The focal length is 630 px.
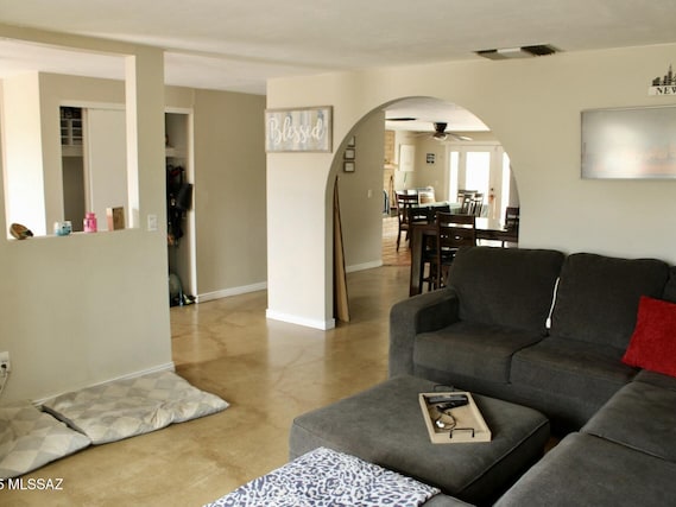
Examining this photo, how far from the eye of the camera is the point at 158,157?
425 cm

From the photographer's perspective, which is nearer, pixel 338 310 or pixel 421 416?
pixel 421 416

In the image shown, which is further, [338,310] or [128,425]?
[338,310]

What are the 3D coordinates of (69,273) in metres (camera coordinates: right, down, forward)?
(-1.66, 0.13, 3.88)

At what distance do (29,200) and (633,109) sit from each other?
196 inches

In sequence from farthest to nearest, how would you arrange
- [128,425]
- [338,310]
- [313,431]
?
[338,310], [128,425], [313,431]

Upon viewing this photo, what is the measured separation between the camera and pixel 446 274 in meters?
6.27

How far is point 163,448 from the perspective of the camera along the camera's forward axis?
3297 millimetres

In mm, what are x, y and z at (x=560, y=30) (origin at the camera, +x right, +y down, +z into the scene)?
(1178, -1184, 3309)

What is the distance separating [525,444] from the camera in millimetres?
2569

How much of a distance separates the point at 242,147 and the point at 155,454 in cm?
429

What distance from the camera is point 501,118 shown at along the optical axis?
430cm

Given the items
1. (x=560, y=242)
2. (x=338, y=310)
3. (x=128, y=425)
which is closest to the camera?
(x=128, y=425)

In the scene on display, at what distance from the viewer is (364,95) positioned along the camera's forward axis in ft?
16.7

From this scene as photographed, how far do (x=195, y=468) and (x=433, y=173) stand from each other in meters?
12.0

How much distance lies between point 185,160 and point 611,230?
4.35 metres

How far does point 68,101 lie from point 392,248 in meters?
6.13

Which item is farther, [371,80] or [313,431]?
[371,80]

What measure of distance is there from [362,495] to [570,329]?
86.1 inches

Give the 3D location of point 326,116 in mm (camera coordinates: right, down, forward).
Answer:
(-100, -1155, 5290)

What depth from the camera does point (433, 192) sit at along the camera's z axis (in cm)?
1415

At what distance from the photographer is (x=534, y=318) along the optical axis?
3.90 m

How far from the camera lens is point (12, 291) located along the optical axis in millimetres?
3638
